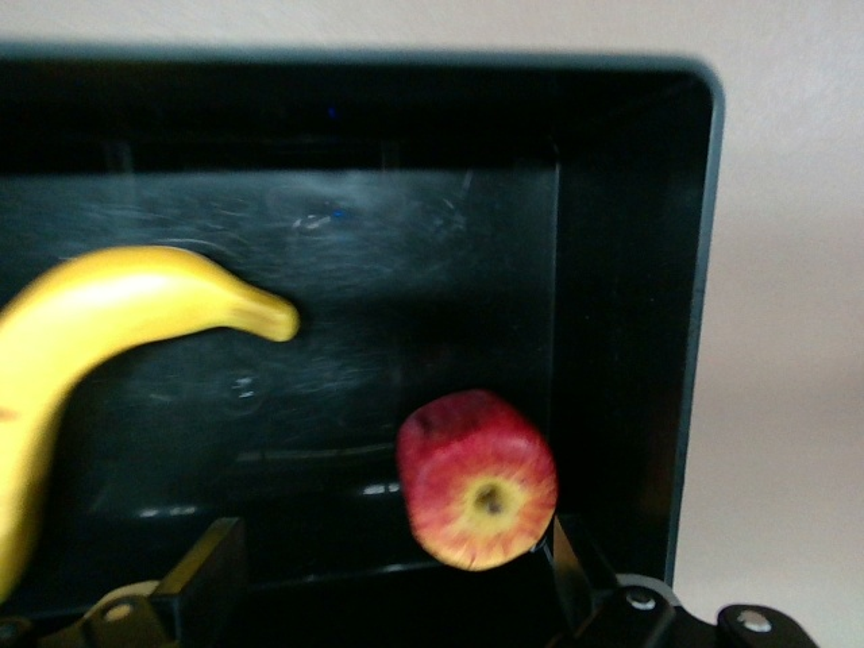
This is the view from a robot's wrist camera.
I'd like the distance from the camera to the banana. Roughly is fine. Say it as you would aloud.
nineteen centimetres

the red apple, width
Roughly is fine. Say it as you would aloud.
six centimetres

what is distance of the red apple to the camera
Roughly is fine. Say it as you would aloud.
twenty centimetres

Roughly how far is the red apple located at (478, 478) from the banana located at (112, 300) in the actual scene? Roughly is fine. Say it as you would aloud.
fifteen centimetres

